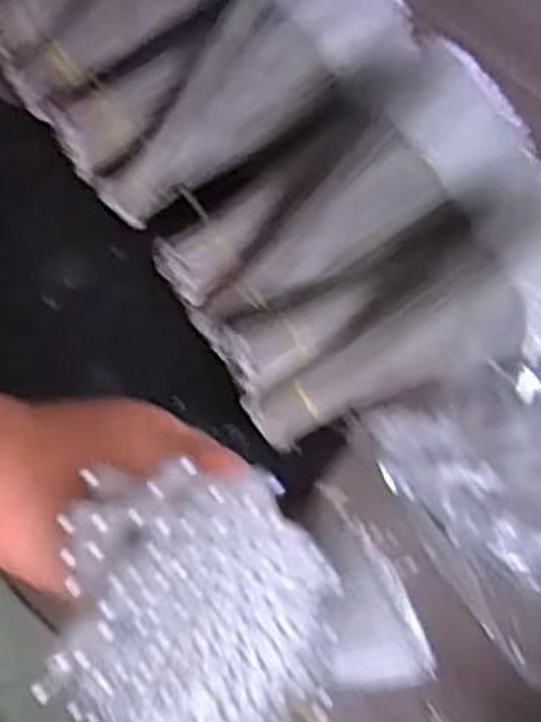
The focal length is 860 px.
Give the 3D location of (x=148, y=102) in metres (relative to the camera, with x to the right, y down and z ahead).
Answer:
(-0.086, -0.184, 0.620)

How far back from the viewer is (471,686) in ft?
1.77

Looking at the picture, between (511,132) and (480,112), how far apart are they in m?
0.02

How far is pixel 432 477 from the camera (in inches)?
20.19

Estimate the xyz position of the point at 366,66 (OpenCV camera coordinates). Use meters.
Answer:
(0.064, -0.195, 0.578)

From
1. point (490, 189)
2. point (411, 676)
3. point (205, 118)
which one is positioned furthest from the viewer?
point (205, 118)

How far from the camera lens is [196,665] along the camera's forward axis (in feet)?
0.82

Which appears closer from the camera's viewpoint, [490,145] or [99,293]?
[490,145]

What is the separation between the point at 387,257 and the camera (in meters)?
0.56

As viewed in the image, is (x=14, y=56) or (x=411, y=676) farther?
(x=14, y=56)

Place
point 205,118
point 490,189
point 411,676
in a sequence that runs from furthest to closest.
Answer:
1. point 205,118
2. point 490,189
3. point 411,676

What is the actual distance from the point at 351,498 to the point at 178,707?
31.9cm

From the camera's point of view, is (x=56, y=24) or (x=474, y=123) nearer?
(x=474, y=123)

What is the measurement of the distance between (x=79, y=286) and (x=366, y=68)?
0.25 m

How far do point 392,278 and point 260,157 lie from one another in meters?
0.14

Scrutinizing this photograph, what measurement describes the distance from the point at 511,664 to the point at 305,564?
0.34 m

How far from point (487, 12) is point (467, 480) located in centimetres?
42.5

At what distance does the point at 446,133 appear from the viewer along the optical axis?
53.2 centimetres

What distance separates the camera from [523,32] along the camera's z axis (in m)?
0.73

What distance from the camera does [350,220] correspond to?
56.0 cm

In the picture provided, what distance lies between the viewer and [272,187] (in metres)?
0.59

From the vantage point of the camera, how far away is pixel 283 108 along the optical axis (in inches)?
23.65

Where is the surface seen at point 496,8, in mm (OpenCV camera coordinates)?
(191, -296, 730)
